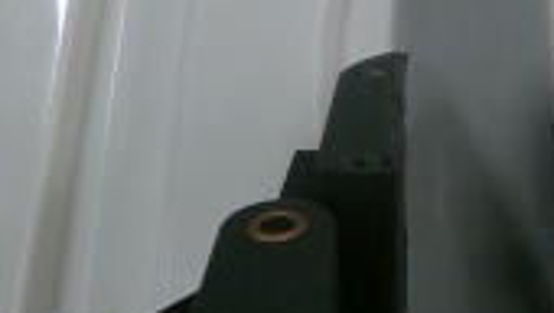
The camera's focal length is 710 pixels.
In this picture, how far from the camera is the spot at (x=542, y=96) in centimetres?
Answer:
The camera is 9.7 centimetres from the spot at (x=542, y=96).
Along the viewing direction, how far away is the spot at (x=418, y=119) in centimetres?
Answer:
The depth is 10.1 centimetres.
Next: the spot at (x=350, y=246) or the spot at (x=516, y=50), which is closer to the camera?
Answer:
the spot at (x=350, y=246)
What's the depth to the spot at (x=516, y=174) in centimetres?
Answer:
9.5 centimetres from the camera.
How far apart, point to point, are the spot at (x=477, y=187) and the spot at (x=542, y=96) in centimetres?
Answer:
1.7 centimetres
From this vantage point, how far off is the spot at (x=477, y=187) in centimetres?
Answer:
It's about 9.6 centimetres away.
